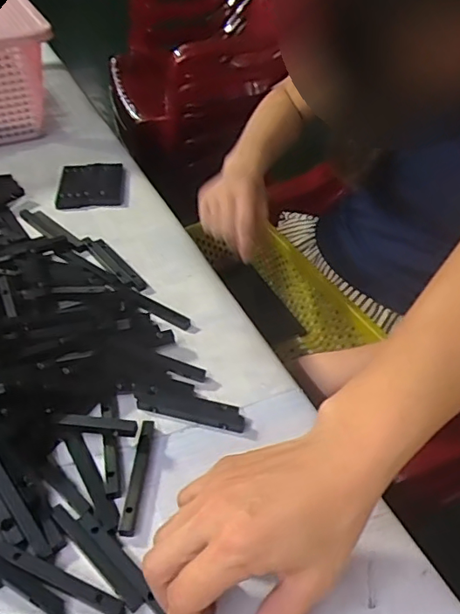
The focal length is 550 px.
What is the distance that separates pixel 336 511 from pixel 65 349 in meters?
0.221

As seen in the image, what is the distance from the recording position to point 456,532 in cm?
53.0

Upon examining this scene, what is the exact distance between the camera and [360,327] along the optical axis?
24.38 inches

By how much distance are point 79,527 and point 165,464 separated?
0.210 ft

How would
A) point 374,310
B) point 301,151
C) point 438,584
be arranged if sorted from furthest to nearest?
1. point 301,151
2. point 374,310
3. point 438,584

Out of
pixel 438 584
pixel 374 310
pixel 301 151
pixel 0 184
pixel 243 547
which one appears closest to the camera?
pixel 243 547

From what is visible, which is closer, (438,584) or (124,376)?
(438,584)

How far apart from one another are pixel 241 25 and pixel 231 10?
0.043 m

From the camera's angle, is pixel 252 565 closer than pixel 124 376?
Yes

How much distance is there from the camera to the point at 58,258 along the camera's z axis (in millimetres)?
489

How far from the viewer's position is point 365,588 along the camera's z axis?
0.303 metres

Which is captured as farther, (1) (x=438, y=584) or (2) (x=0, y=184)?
(2) (x=0, y=184)

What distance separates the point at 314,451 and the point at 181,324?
194 mm

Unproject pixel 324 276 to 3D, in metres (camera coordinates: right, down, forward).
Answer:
(0.114, -0.037, 0.660)

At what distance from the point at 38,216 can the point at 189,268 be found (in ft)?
0.535

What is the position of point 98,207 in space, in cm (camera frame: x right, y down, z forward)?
(-13.2, -10.0, 55.1)

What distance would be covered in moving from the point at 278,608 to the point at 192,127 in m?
0.956

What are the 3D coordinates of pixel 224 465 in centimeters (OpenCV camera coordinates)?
(-0.3, 8.4, 29.2)

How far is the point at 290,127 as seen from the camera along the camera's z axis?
74.4 centimetres

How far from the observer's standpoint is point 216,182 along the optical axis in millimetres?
587

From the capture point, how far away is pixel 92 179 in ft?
1.913

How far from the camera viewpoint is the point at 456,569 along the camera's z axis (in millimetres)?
513

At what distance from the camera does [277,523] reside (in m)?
0.248
